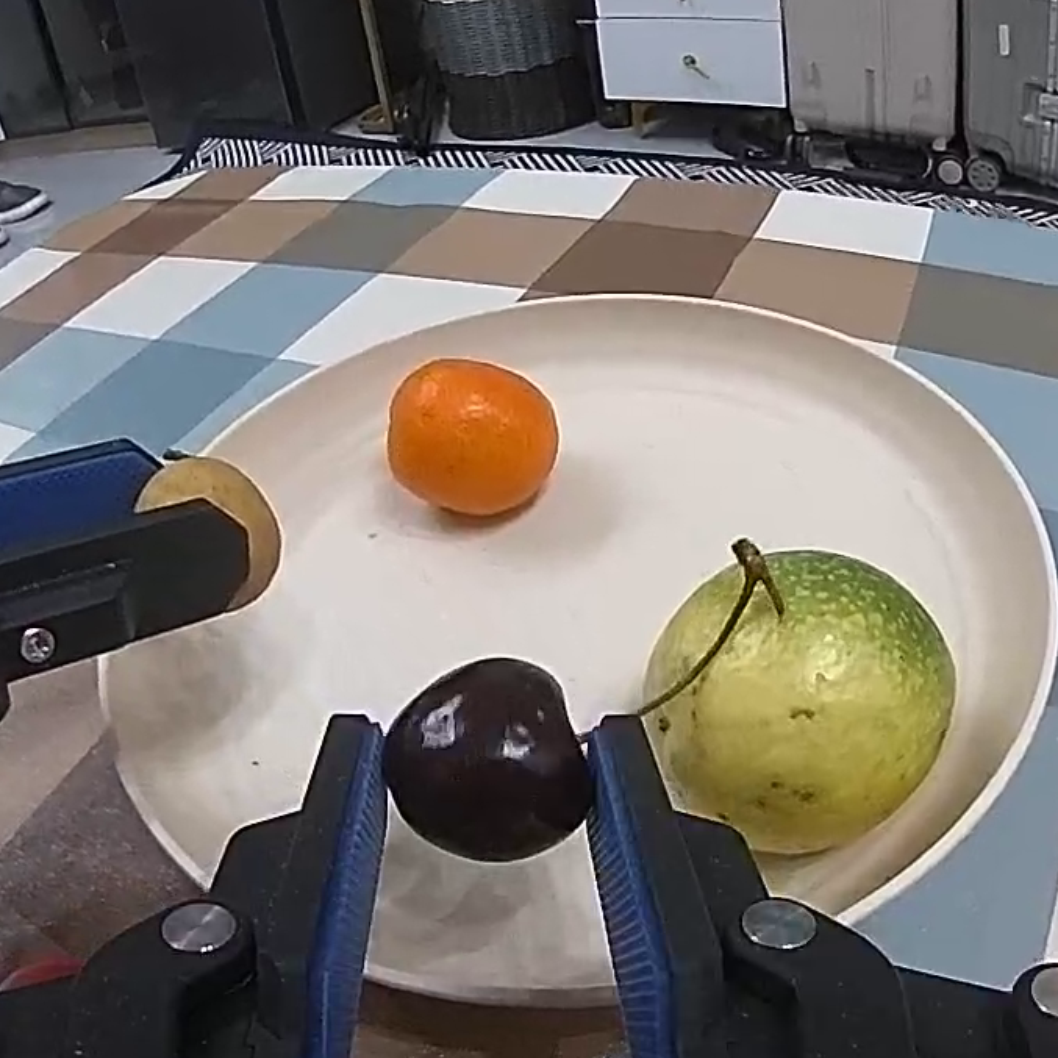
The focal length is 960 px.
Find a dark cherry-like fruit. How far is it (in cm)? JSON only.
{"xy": [489, 761], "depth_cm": 10.4}
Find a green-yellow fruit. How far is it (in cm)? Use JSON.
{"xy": [802, 702], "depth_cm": 12.4}
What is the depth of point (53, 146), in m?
2.433
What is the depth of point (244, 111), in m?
1.959
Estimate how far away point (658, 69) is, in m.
1.525
